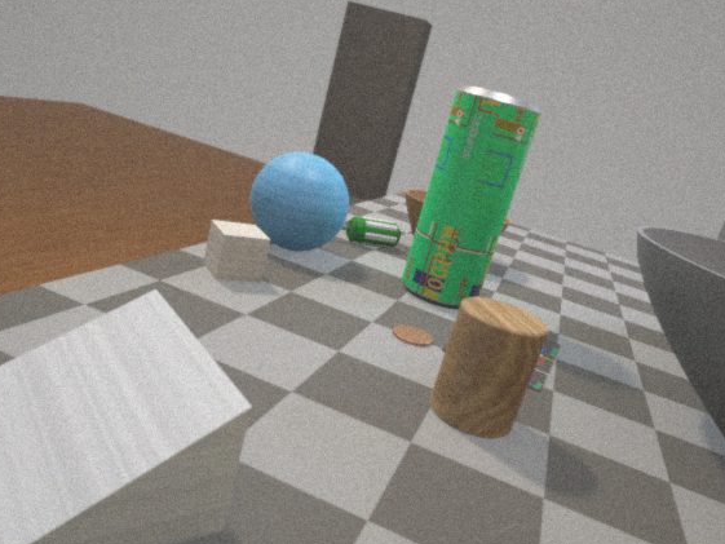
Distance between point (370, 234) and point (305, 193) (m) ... 0.106 meters
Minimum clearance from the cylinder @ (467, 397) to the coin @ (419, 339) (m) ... 0.045 meters
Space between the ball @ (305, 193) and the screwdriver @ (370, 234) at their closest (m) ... 0.014 meters
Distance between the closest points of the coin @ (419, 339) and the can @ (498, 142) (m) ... 0.052 meters
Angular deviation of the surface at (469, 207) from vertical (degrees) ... 0°
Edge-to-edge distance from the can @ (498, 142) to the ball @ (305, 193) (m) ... 0.048 meters
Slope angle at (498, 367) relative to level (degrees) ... 90°
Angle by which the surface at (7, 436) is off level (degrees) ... 31°
